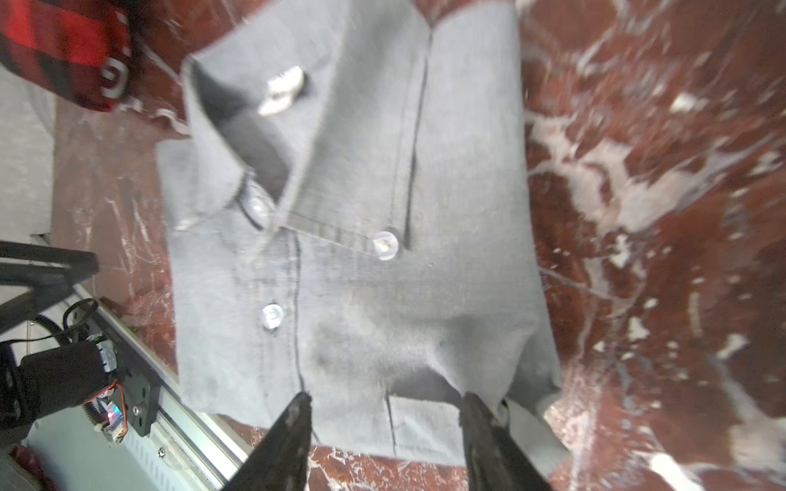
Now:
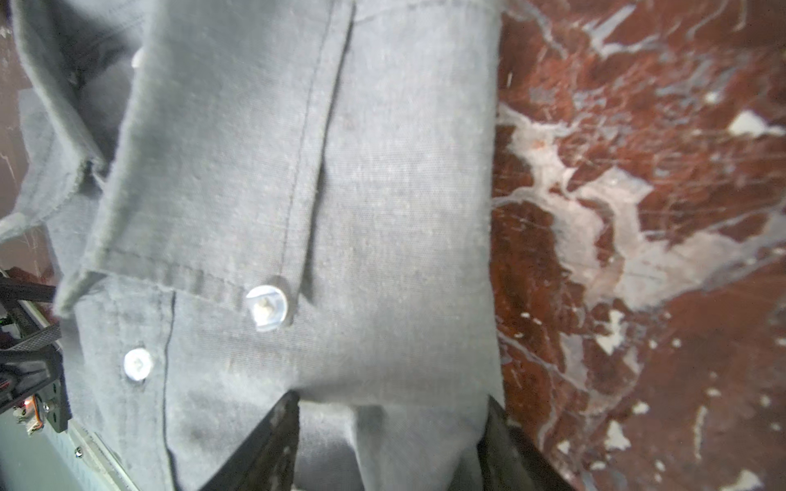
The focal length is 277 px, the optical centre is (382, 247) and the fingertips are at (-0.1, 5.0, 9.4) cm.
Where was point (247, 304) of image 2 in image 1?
[371, 246]
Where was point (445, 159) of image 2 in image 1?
[496, 139]
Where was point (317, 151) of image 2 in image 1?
[410, 147]
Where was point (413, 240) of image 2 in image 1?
[479, 191]
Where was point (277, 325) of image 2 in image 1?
[392, 257]
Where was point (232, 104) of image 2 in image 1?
[358, 123]
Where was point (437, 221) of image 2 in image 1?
[494, 177]
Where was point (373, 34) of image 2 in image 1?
[442, 74]
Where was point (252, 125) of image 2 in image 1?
[368, 135]
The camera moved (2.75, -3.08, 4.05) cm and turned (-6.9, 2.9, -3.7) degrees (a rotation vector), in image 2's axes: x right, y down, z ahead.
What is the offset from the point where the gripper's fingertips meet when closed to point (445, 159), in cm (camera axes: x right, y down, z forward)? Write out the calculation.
Same point in image 1: (496, 139)
Lens distortion: small, but non-square pixels can throw off triangulation
Depth by eye ~ 8.0 cm
Right of the camera ~ 1.8 cm
Down from the camera ~ -2.4 cm
From the fingertips = (right, down, depth) - fingertips = (1.8, -2.4, 8.0) - (-0.1, 5.0, 9.4) = (1.9, -7.4, -1.4) cm
If I closed now, would that point be between the fingertips? no
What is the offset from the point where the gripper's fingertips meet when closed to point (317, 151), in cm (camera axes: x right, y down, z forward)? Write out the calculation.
Same point in image 1: (410, 147)
Lens distortion: small
Corrected for the turn = (410, 147) rotated by (6.9, -2.9, 3.7) degrees = (405, 110)
Parallax in x = 405 - 317 = 88 px
Pixels from centre = 405 - 382 = 23 px
Depth = (focal length * move right - pixels from centre * move ahead) / parallax = (277 * 2.75 - 23 * 4.05) / 88 = (761.75 - 93.15) / 88 = 668.6 / 88 = 7.6 cm
Right of the camera = (x - centre x) * depth / focal length = (317 - 382) * 7.6 / 277 = -1.8 cm
Down from the camera = (y - centre y) * depth / focal length = (151 - 247) * 7.6 / 277 = -2.6 cm
From the fingertips = (right, down, depth) - fingertips = (-1.8, -2.6, 7.6) - (-0.1, 5.0, 9.4) = (-1.7, -7.6, -1.8) cm
If I closed now, would that point be between the fingertips? no
